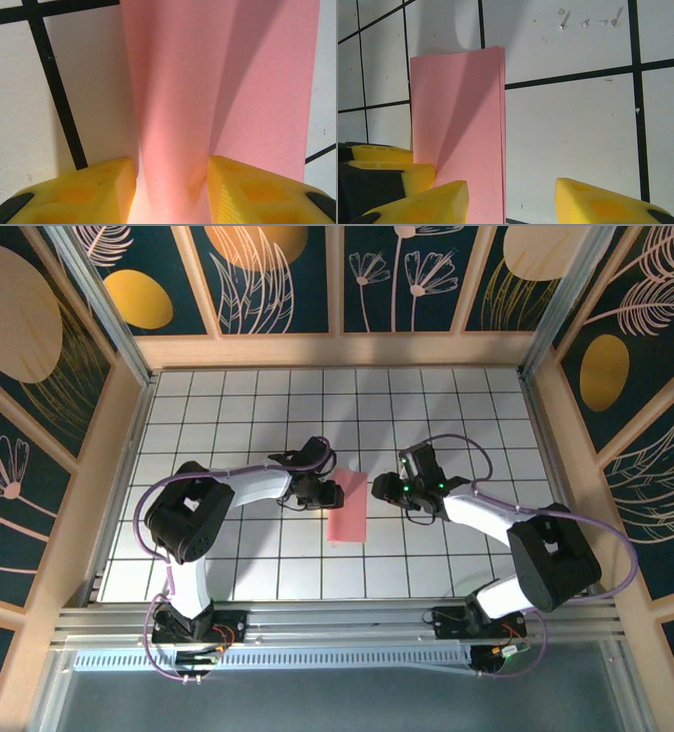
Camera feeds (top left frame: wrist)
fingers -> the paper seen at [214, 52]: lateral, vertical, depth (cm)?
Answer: You'd move 1.7 cm right, 4.1 cm up and 1.6 cm forward.
